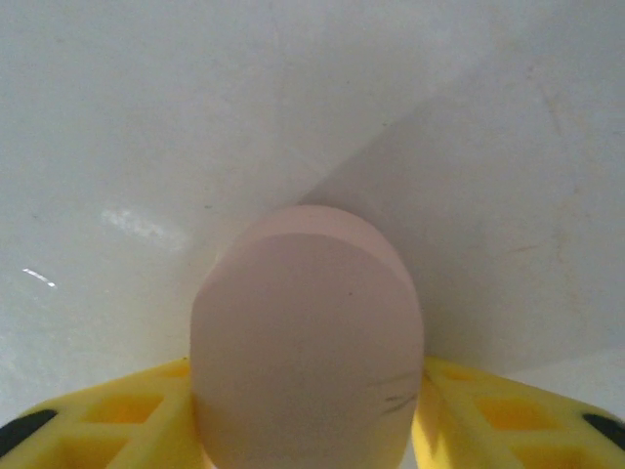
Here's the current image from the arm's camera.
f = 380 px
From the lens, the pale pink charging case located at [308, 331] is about 6 cm away.
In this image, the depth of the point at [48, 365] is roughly 10 cm.
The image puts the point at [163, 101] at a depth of 8 cm.
